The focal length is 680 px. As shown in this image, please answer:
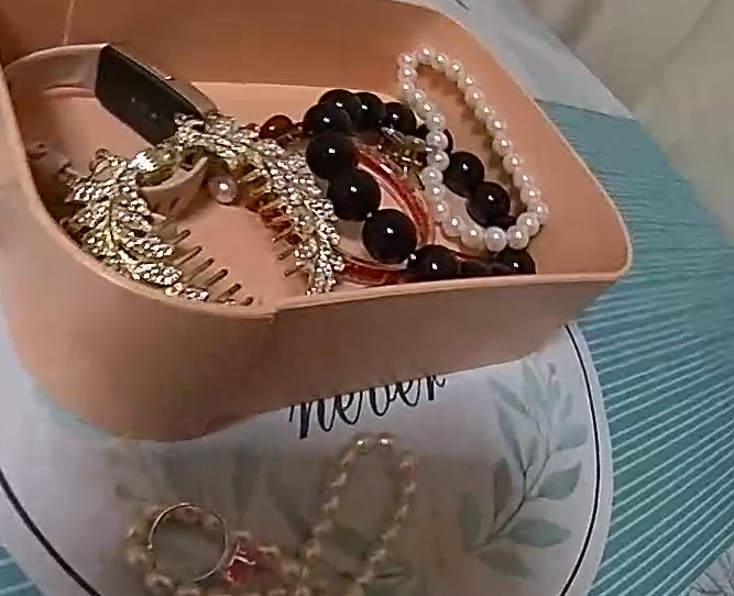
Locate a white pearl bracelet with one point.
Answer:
[470,143]

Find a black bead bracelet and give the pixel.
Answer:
[359,177]

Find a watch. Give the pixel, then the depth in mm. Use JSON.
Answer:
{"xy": [137, 89], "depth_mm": 182}

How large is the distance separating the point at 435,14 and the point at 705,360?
0.186m

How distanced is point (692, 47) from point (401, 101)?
0.869 feet

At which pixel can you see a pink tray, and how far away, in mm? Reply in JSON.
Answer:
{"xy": [148, 364], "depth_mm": 117}

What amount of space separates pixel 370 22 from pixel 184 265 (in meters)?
0.127

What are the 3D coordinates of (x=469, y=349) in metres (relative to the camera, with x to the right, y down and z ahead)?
(0.028, 0.013, 0.184)

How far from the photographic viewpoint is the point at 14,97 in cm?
17.3

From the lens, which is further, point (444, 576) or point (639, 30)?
point (639, 30)

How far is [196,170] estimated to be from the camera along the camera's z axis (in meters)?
0.168

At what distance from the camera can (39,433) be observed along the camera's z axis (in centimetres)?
12.8

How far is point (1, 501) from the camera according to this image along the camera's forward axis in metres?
0.116

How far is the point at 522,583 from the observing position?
0.165 metres

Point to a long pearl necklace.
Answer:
[324, 552]

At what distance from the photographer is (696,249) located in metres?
0.357

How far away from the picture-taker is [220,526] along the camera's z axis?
0.135 meters

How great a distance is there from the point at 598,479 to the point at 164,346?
0.149 metres

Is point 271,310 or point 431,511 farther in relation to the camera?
point 431,511

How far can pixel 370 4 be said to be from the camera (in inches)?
9.07

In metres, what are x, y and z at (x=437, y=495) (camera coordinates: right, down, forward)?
(0.019, 0.049, 0.168)

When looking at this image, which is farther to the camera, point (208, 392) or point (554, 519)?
point (554, 519)
